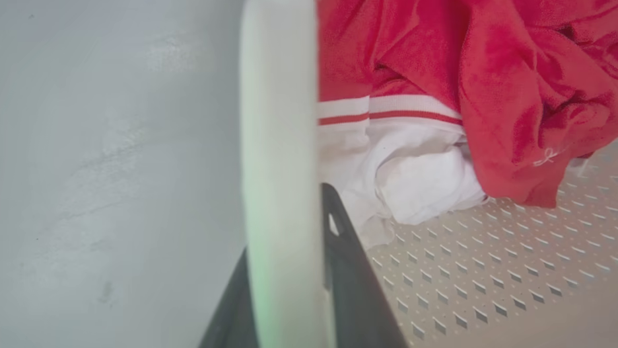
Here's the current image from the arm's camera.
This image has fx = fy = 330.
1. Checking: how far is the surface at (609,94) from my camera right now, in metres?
Maybe 0.204 m.
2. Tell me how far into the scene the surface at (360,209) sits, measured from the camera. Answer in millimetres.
Roughly 212 mm.
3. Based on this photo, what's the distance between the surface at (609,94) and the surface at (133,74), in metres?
It comes to 0.307 m.
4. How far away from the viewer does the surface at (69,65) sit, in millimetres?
Close to 193 mm.
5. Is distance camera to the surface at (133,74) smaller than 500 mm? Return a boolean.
true
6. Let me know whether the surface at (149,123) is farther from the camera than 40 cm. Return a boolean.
false
